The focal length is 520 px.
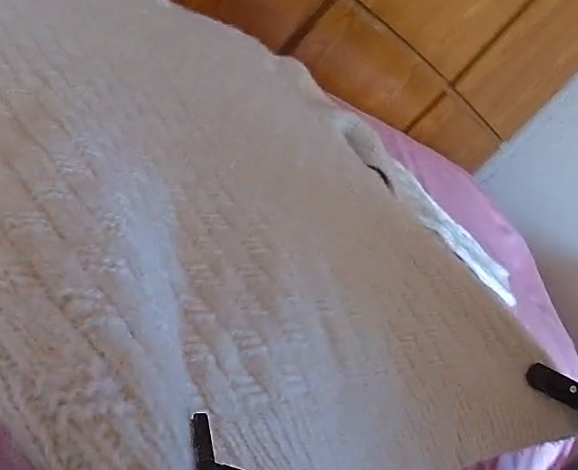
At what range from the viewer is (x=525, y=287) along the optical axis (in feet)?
2.927

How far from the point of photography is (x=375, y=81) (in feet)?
2.912

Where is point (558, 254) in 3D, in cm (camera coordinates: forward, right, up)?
(119.6, 68.5, -2.5)

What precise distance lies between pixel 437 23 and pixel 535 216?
625 mm

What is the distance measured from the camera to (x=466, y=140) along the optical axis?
1.180 meters

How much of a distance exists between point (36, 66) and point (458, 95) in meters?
0.942

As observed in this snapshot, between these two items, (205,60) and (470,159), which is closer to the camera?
(205,60)

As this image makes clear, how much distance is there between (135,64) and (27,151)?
14.0 cm

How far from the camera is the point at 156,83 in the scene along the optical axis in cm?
29.7

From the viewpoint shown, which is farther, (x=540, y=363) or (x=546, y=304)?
(x=546, y=304)

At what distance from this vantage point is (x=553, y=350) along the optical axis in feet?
2.594

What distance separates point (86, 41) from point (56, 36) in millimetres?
21

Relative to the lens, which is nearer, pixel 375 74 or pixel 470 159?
pixel 375 74

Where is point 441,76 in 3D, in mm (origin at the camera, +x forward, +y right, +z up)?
(952, 302, 305)

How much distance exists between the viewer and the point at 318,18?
724mm

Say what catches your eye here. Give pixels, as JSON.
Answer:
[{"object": "cream knitted sweater", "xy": [140, 212]}]

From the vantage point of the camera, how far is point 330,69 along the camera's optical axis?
82.2 cm

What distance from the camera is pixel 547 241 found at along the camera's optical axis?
1213mm
